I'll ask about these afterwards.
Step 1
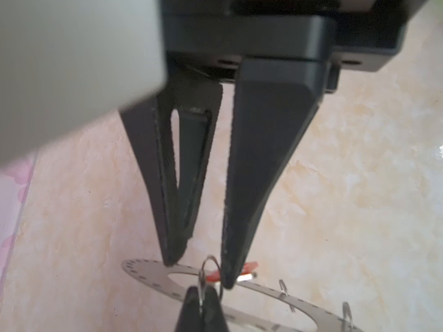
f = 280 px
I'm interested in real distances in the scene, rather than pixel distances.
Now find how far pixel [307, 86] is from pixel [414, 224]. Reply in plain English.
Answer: It's about 29.0 cm.
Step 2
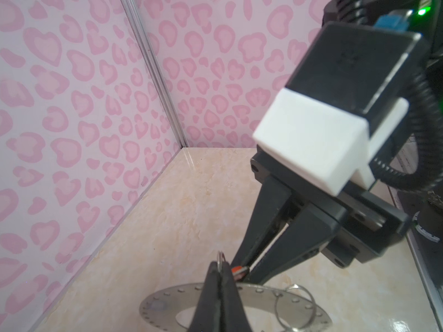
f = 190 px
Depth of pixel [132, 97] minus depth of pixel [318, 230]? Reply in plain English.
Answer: About 53.4 cm further away.
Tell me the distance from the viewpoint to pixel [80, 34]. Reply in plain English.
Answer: 49.2 cm or so.
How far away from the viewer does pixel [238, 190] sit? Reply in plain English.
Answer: Roughly 57.4 cm.
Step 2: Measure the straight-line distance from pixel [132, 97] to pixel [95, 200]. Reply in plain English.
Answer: ~34.2 cm
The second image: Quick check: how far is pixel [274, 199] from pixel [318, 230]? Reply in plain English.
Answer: Roughly 3.0 cm.
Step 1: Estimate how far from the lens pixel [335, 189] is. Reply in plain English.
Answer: It's about 32.6 cm away.
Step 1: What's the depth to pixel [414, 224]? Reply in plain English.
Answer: Somewhere near 29.2 cm.
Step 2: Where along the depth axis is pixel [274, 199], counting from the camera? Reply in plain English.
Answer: The depth is 12.7 cm.
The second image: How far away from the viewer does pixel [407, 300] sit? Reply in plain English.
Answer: Pixel [407, 300] sits about 30.4 cm away.
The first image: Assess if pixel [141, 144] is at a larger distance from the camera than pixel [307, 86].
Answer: yes
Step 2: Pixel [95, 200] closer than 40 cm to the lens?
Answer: no
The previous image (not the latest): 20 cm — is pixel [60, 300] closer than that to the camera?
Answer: no
